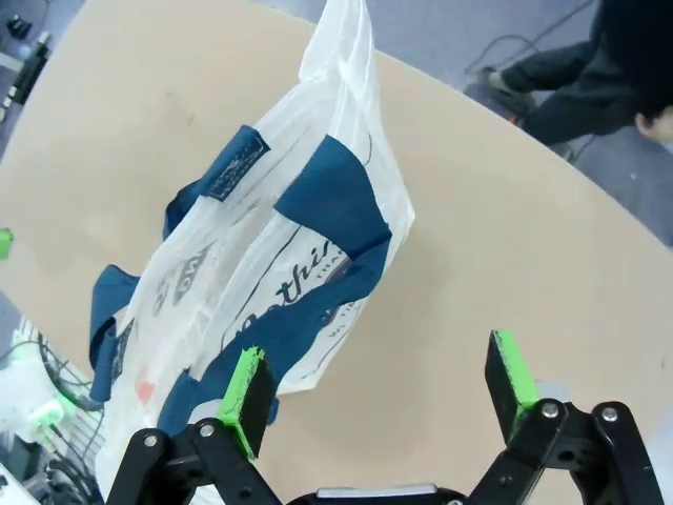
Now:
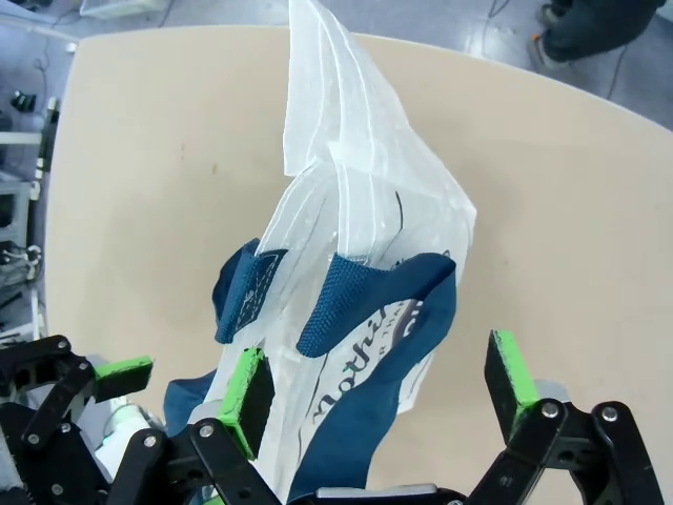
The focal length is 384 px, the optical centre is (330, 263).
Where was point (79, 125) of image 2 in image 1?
[78, 50]
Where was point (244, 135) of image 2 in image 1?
[229, 98]
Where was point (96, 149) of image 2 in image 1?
[86, 76]
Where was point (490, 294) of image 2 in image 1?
[412, 291]
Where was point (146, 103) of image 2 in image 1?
[148, 47]
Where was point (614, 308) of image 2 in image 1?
[525, 333]
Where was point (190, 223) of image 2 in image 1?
[153, 164]
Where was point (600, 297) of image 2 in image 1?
[514, 319]
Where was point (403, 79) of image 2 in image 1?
[383, 89]
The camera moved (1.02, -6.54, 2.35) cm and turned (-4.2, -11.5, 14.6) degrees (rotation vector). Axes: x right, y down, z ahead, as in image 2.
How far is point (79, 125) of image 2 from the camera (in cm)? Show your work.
Match in image 1: (78, 50)
Lens distortion: too large to triangulate
Estimated depth ≈ 55.0 cm
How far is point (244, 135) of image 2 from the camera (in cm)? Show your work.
Match in image 1: (229, 98)
Lens distortion: too large to triangulate
Estimated depth ≈ 44.8 cm
